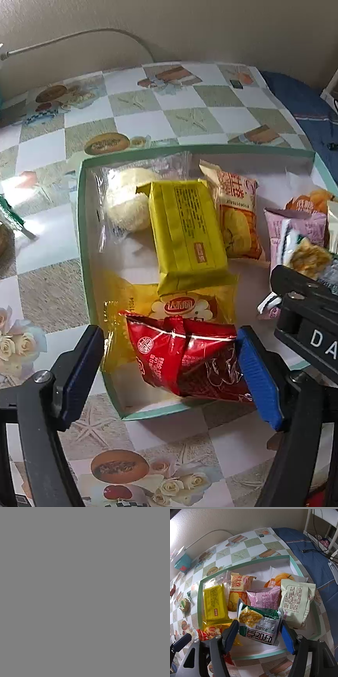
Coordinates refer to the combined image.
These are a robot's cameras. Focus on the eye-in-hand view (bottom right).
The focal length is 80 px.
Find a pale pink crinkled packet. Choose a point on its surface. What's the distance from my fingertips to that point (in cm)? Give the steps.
Where the fingertips would meet: at (258, 622), depth ≈ 12.9 cm
Pale pink crinkled packet: at (264, 598), depth ≈ 13.1 cm
Ahead = object depth - fingertip depth = 13.1 - 12.9 = 0.2 cm
Right of the fingertips ≈ 0.9 cm
Down from the fingertips ≈ -4.0 cm
Total distance = sqrt(ahead^2 + right^2 + down^2) = sqrt(0.2^2 + 0.9^2 + (-4.0)^2) = 4.1 cm
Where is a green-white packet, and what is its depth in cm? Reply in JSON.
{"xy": [259, 622], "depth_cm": 10.4}
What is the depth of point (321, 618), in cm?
16.0
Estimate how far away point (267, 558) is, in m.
0.20
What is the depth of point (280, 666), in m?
0.14
